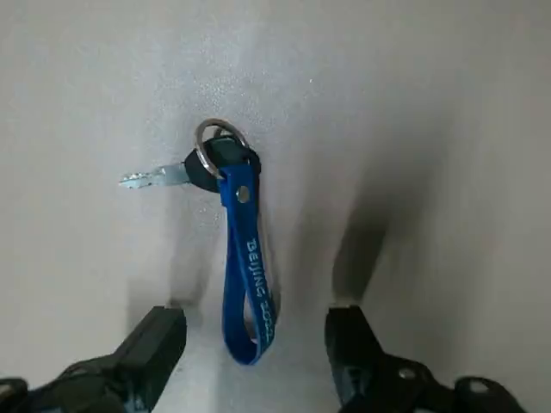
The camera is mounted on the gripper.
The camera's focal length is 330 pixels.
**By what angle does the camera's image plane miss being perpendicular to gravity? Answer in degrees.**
8

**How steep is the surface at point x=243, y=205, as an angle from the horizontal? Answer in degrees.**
39

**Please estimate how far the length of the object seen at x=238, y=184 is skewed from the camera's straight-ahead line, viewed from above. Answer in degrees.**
2

